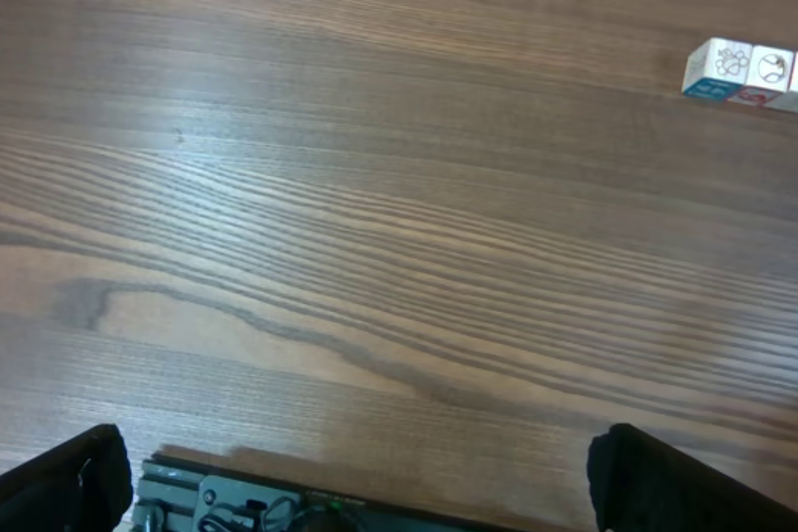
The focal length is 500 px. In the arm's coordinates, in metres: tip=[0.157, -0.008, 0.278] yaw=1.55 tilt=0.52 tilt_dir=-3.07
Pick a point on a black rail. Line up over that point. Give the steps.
Black rail: at (335, 519)
Going straight down, the gripper lands at: (385, 343)
Offset right in the picture ≈ -0.033 m
Offset up in the picture ≈ -0.122 m
Picture right, in the arm's axes = (cos(yaw), sin(yaw)) = (cos(1.55), sin(1.55)) = (0.021, 1.000)
Picture up, in the arm's axes = (-sin(yaw), cos(yaw)) = (-1.000, 0.021)
Move = offset right × picture right + offset up × picture up = -0.033 × (0.021, 1.000) + (-0.122) × (-1.000, 0.021) = (0.121, -0.036) m
Target = tip + move = (0.157, -0.008) + (0.121, -0.036) = (0.278, -0.044) m
Distance to move = √(0.121² + (-0.036)²) = 0.126 m
Lined up before the move (within 0.02 m)? 0.126 ≥ 0.02, so no
